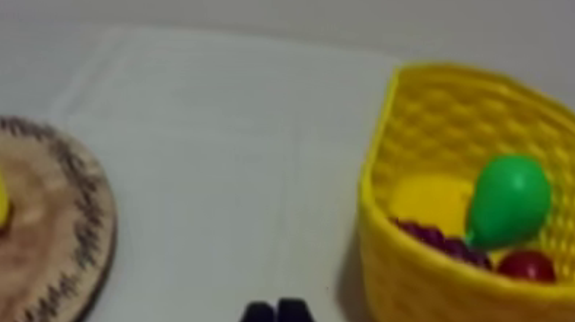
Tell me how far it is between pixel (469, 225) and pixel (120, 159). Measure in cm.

About 28.9 cm

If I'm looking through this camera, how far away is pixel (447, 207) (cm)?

About 45.3 cm

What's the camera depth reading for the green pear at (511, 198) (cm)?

About 39.6 cm

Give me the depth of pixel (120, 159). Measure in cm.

About 46.2 cm

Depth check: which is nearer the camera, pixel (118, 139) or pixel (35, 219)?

Pixel (35, 219)

